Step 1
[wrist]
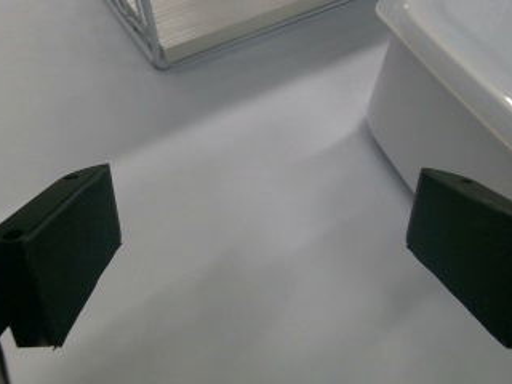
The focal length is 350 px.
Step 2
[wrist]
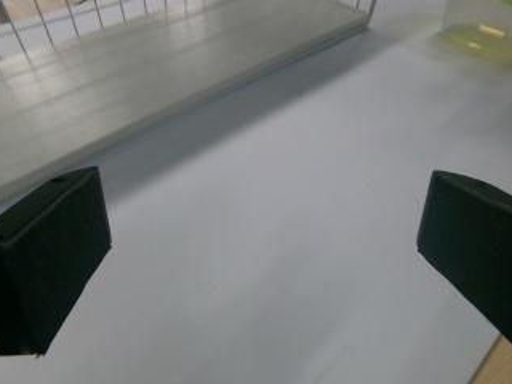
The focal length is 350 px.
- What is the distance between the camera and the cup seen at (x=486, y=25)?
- 35.1 cm
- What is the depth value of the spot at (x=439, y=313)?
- 18.0 cm
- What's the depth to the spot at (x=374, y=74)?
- 32.8 cm
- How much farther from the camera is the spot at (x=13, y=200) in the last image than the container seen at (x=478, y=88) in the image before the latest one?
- 10.0 cm
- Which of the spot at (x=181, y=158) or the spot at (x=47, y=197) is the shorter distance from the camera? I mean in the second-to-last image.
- the spot at (x=47, y=197)
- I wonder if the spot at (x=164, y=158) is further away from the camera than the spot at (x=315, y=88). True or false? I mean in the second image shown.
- false
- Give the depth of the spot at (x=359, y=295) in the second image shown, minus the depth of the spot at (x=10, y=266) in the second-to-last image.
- 12.3 cm
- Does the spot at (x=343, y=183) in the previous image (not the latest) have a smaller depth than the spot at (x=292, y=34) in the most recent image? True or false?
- true
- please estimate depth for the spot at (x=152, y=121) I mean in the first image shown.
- 17.9 cm
